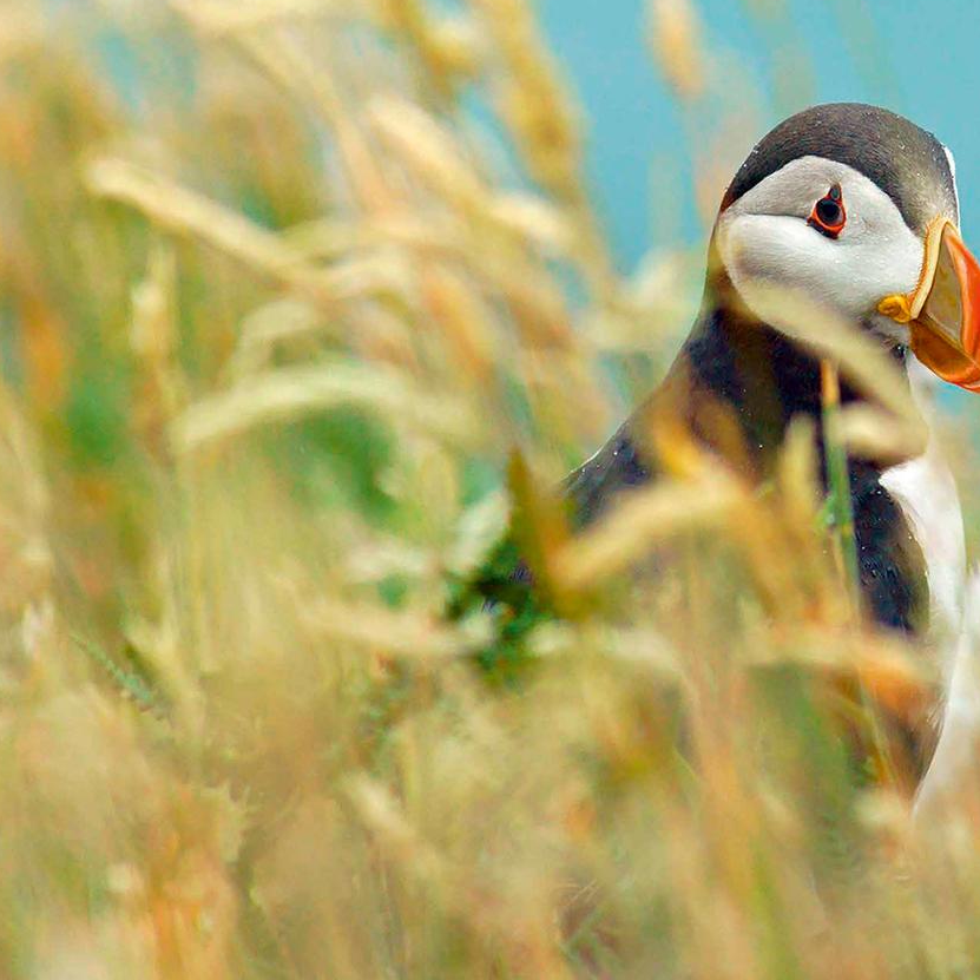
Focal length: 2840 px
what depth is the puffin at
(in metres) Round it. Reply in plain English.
Roughly 0.70 metres from the viewpoint.
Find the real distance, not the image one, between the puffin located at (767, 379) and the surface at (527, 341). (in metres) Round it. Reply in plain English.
0.07 metres or so.
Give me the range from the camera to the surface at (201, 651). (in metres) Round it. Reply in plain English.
The camera is 0.55 metres from the surface at (201, 651).
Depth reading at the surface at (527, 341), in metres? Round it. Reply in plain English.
The camera is 0.68 metres from the surface at (527, 341).
